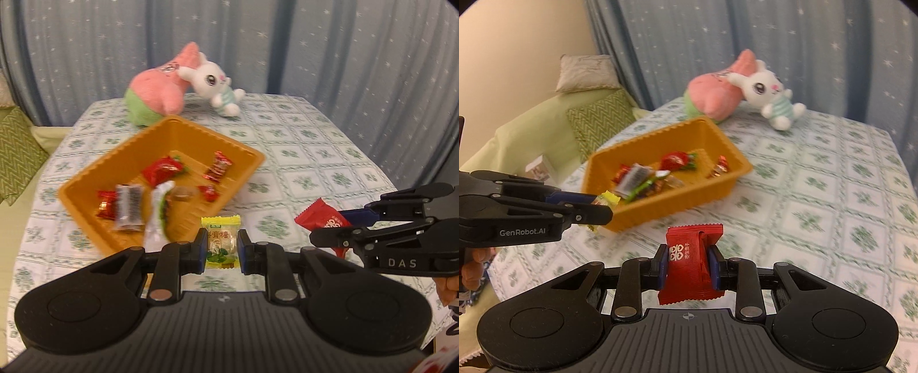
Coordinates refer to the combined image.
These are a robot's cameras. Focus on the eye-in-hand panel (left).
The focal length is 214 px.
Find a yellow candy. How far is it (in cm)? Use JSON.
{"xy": [220, 245], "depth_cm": 14.1}
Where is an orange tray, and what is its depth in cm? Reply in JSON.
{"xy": [86, 184], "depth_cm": 28.7}
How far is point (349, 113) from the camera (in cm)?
81.4
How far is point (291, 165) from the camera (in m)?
0.43
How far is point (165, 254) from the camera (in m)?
0.09
